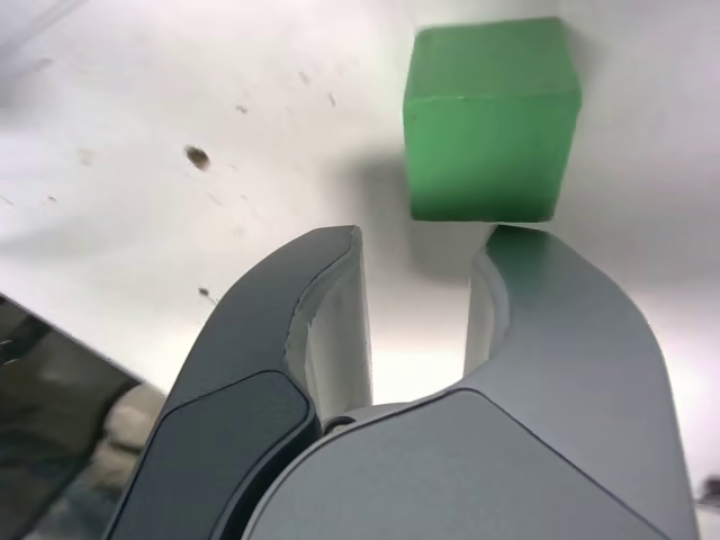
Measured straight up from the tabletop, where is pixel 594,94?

around 0.0cm

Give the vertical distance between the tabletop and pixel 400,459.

around 11.7cm

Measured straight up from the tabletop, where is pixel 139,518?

around 12.9cm

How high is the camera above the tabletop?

around 13.5cm

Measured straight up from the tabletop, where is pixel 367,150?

around 0.0cm

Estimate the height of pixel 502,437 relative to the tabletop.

around 11.3cm

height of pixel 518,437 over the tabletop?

around 11.3cm

